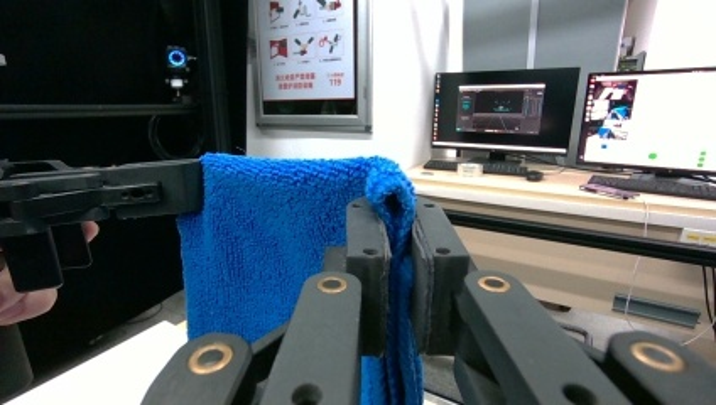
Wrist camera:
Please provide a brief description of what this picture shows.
A dark gripper in the foreground grasps a piece of blue cloth that is also held by another gripper on the left, with two computer monitors on a desk and a framed poster on the wall behind.

Report the depth value at the fabric located at [271, 245]. Tell me briefly.
The depth is 0.17 m.

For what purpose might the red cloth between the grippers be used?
The cloth is blue rather than red, and it might be used for wiping or drying.

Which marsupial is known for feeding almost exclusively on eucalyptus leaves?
The koala.

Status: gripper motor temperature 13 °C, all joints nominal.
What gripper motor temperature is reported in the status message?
The reported gripper motor temperature is 13 °C.

